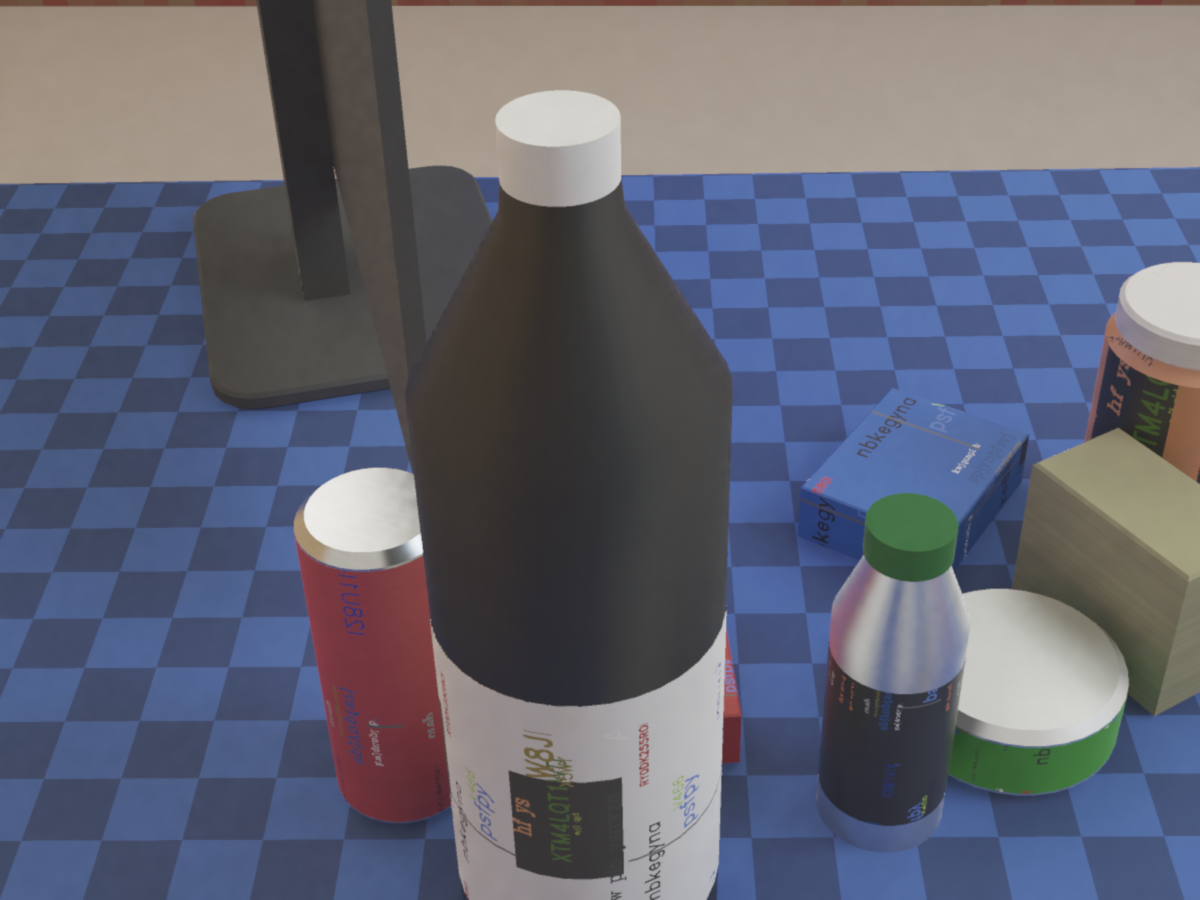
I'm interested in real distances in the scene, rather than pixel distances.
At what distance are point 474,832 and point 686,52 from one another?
278.0cm

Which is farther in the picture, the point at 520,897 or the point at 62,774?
the point at 62,774

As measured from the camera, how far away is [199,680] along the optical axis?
0.690 meters

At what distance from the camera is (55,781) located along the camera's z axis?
2.125 feet

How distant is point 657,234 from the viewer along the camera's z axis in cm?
97.2

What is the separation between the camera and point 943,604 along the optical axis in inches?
21.68

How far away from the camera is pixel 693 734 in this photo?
48.9 centimetres

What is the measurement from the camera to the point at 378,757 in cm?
60.1

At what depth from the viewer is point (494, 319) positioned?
0.412 m

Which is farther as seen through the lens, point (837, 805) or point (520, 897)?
point (837, 805)

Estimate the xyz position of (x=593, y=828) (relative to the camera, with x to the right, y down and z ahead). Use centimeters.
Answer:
(-0.2, 11.1, 49.1)

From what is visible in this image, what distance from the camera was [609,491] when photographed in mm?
416

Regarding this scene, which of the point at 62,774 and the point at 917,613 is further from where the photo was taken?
the point at 62,774

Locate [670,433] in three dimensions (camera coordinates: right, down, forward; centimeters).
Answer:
(1.8, -0.4, 41.9)

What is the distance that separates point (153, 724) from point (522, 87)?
249.6 centimetres

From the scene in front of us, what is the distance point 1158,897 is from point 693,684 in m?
0.227

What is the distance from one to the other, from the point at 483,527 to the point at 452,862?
0.744 ft
